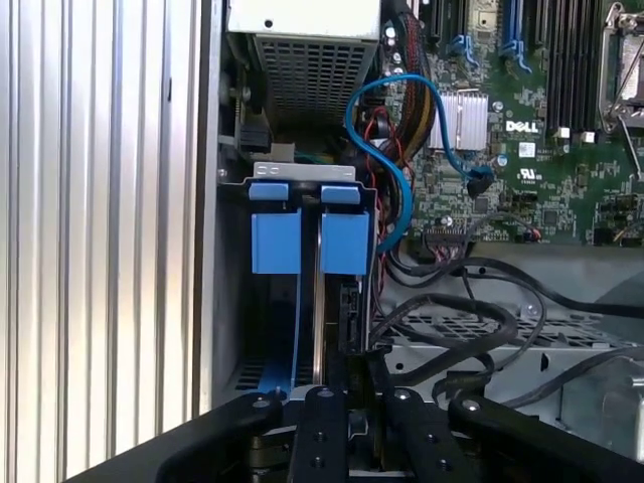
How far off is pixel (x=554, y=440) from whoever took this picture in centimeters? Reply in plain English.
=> Its depth is about 8.6 cm.
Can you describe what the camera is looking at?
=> The camera looks into an open computer case, with a green circuit board at the upper right and cables running through the middle. Blue plastic parts sit in a bay near the center, and a ridged silvery surface fills the left side. The black gripper reaches in from the bottom edge.
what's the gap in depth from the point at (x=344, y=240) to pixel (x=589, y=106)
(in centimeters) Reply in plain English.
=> I'd say 14.0 cm.
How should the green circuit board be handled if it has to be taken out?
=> Gently, by its edges, with power disconnected.
